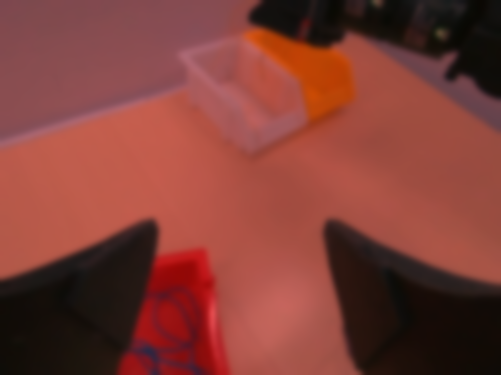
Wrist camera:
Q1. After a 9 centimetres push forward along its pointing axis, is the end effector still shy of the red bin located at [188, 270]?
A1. Nope

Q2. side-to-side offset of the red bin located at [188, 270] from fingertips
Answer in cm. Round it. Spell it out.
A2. Five centimetres to the left

